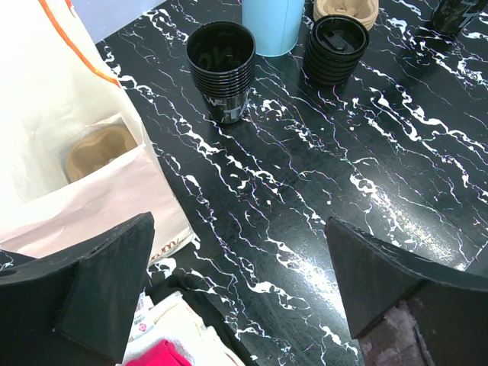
**Estimate from the photo: is the cardboard tray @ column 99, row 149 within 200mm of the gripper's fingertips in a straight line?**
no

**Considering only horizontal position, should the paper bag @ column 61, row 99 be moved right or left to be centred in the frame?**
right

